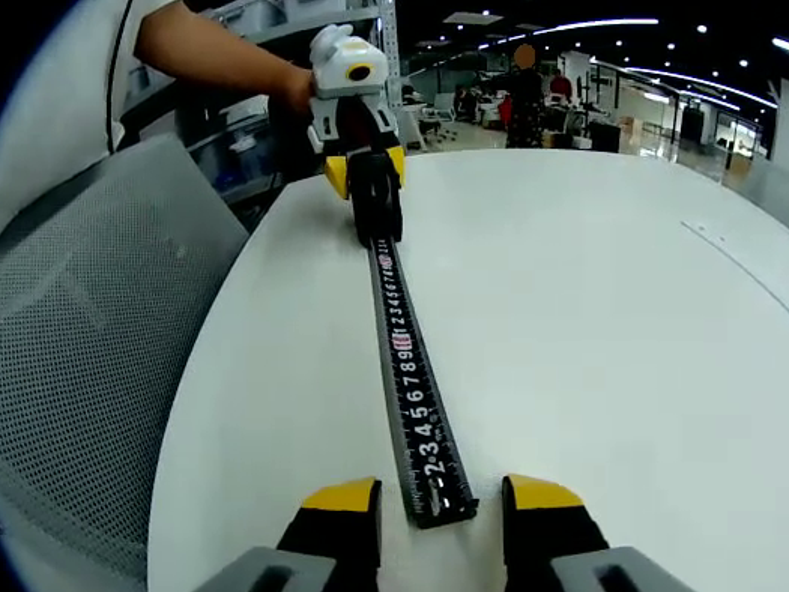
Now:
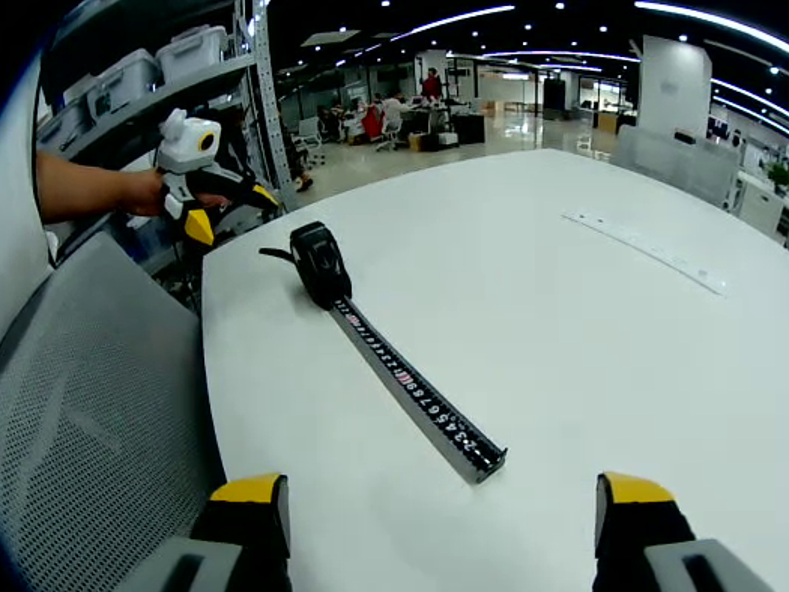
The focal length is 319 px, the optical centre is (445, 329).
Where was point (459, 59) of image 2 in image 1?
[602, 67]
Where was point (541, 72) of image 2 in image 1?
[682, 99]
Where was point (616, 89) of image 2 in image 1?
[752, 133]
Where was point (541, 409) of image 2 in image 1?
[576, 452]
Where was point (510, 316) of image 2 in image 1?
[583, 308]
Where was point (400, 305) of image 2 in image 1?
[449, 261]
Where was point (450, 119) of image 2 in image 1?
[586, 124]
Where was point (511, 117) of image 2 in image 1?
[648, 139]
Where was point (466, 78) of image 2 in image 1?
[608, 88]
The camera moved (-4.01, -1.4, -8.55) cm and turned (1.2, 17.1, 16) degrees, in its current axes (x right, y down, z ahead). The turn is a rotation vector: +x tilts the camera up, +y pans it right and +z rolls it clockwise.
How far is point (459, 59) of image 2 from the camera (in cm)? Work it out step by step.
Same point in image 1: (602, 67)
Lens distortion: too large to triangulate
Estimated depth ≈ 450.7 cm
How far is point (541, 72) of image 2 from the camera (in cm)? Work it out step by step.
Same point in image 1: (682, 99)
Lens distortion: too large to triangulate
Estimated depth ≈ 468.2 cm
